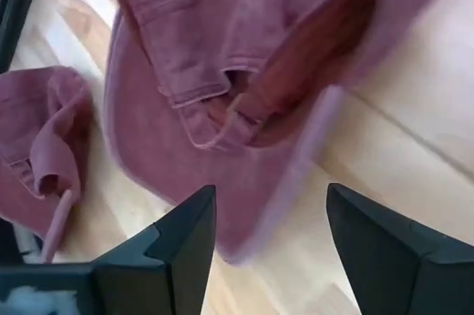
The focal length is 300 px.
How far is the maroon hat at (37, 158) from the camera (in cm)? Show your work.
True size ≈ 19.7 cm
Edges: (19, 71), (57, 247)
Apparent size = √((57 − 19)² + (247 − 71)²) = 180 px
Depth = focal length × true size / apparent size = 300 × 19.7 / 180 = 32.8 cm
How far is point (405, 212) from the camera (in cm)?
14.8
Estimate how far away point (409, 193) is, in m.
0.147
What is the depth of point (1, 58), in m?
0.468
